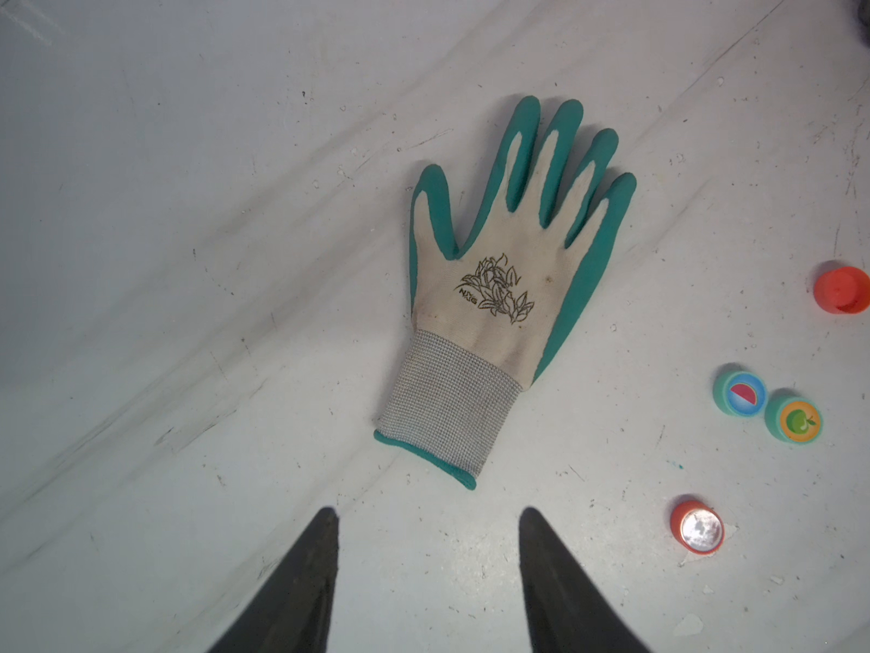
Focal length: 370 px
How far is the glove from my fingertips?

15.5 centimetres

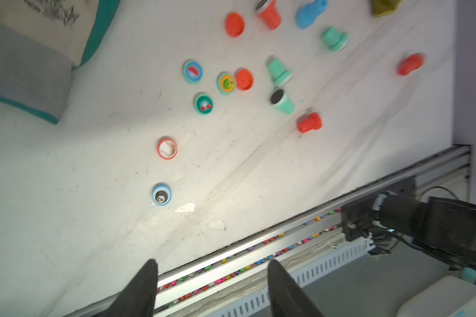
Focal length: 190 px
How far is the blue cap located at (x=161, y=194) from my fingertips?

17.4 centimetres

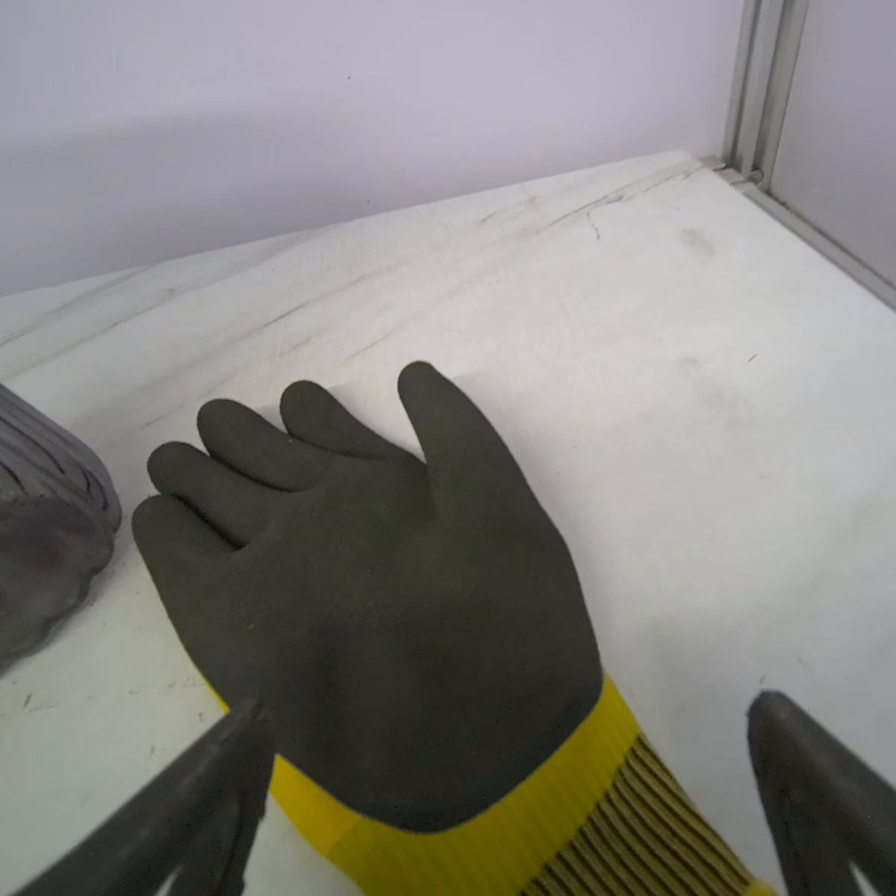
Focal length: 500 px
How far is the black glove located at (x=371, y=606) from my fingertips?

7.0 centimetres

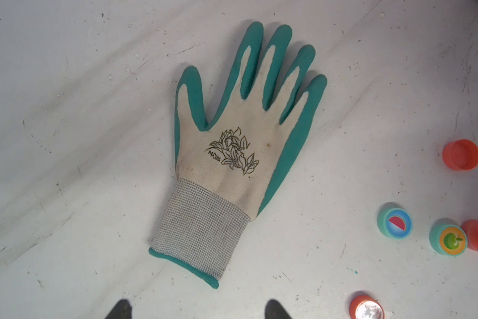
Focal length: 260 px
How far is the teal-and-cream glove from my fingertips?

16.0 centimetres

